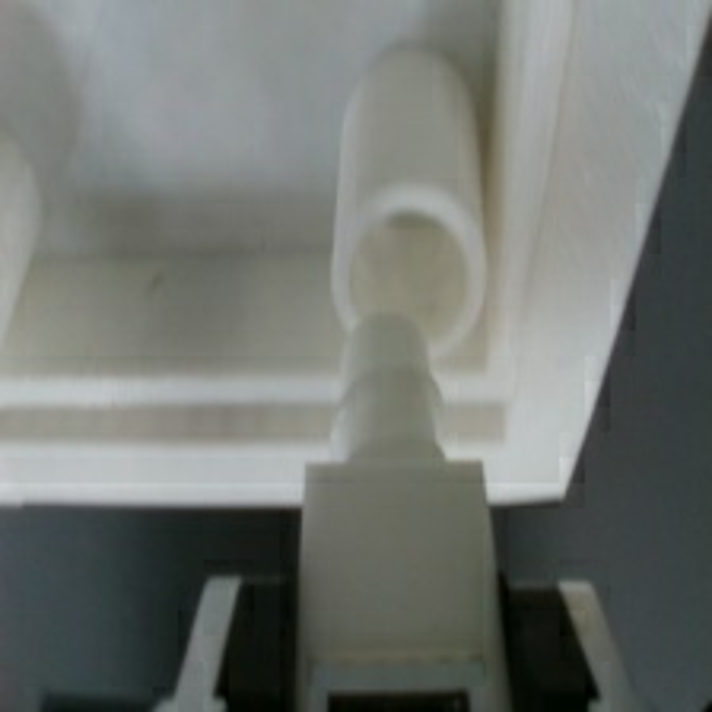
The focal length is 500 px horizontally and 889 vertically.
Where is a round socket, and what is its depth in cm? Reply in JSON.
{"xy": [414, 239], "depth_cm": 12.2}
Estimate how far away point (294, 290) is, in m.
0.14
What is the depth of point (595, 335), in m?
0.11
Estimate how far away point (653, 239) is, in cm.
14.0
